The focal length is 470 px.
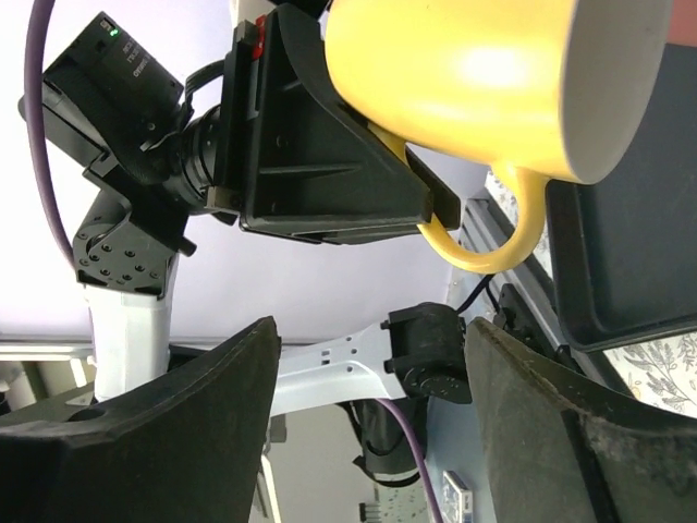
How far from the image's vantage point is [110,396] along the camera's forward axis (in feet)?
1.373

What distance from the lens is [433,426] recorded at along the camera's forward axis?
2.709 feet

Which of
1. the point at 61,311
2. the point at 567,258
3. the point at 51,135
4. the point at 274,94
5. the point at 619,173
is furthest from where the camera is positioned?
the point at 61,311

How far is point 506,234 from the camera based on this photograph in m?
0.600

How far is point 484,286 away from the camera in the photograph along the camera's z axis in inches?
22.63

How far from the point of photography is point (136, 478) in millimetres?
61

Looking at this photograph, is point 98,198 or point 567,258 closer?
point 98,198

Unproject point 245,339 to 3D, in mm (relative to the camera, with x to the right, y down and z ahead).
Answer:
(-25, 19, 118)

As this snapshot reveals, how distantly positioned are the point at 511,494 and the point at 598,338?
31.3 centimetres

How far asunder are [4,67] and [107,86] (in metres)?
0.478

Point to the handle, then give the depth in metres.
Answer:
(485,233), 0.637 metres

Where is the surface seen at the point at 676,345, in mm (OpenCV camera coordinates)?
(210, 54, 287)

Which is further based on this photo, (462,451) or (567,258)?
(462,451)

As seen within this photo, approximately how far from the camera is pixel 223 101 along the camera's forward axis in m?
0.220

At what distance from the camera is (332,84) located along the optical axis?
199mm

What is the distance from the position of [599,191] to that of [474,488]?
445 mm

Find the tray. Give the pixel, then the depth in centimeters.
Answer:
(692, 218), 27.9 centimeters

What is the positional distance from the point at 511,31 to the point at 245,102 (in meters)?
0.136

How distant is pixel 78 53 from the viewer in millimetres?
228

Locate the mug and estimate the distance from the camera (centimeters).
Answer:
(475, 76), 12.9 centimeters
